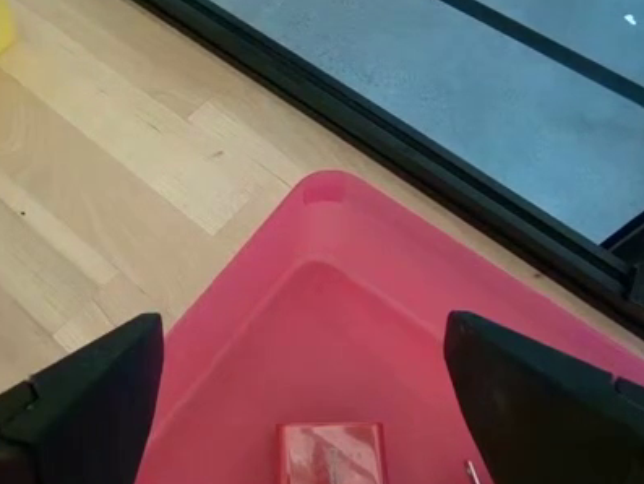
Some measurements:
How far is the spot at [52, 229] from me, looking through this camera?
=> 27.3 cm.
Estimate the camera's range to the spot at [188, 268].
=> 27.3 cm.
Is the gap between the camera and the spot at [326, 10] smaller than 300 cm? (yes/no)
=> Yes.
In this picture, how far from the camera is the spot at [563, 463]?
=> 7.6 cm.
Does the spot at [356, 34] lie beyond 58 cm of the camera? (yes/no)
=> Yes.
